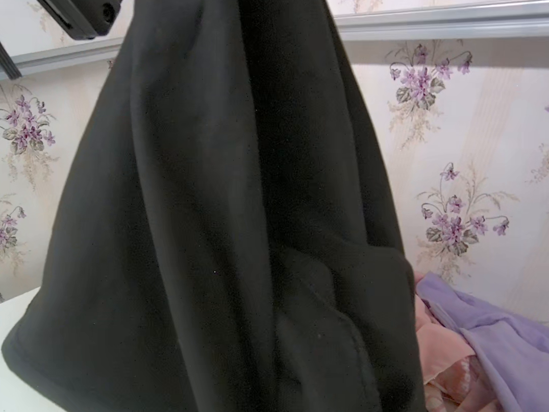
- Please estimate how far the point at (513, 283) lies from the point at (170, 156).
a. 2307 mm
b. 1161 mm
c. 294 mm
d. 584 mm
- d
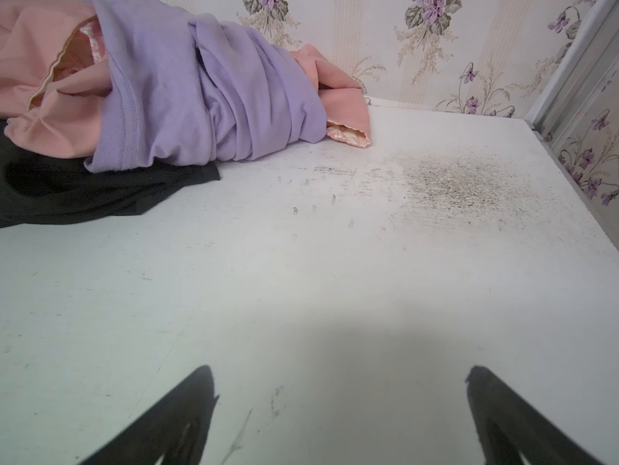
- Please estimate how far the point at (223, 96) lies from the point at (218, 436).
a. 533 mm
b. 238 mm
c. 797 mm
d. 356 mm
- b
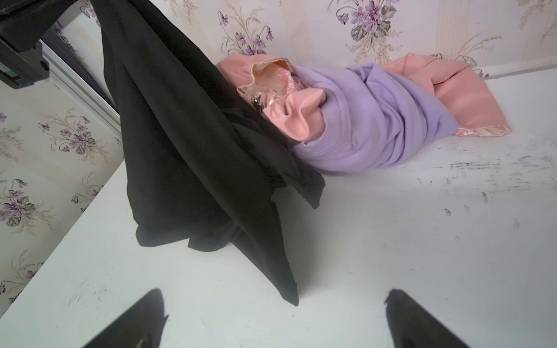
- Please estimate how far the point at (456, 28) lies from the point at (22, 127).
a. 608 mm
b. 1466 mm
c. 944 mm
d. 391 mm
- c
